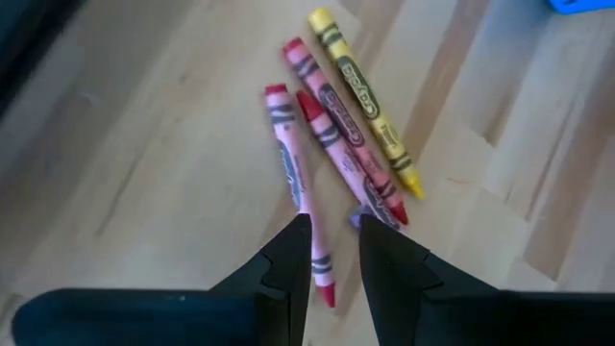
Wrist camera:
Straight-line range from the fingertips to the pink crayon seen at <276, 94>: 54 millimeters.
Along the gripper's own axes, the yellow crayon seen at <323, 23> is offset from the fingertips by 5 millimeters to the left, 70 millimeters up and 36 millimeters forward.
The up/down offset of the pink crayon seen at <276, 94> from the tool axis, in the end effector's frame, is 44 millimeters up.
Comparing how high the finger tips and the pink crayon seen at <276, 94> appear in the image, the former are lower.
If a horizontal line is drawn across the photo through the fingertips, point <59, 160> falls above it.
